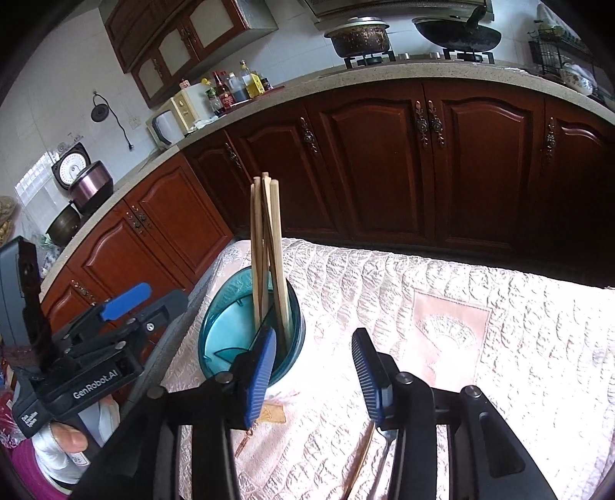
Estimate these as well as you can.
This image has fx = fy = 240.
> Could you check which is nearer to the camera, the point at x=389, y=110 or the cloth-covered counter at x=461, y=308? Answer in a sentence.
It's the cloth-covered counter at x=461, y=308.
> From the viewpoint of this shot, is the point at x=182, y=236 under 200 cm away? True or false?
True.
> camera to the point at x=194, y=249 distance pls
Tell me briefly.
124.7 cm or so.
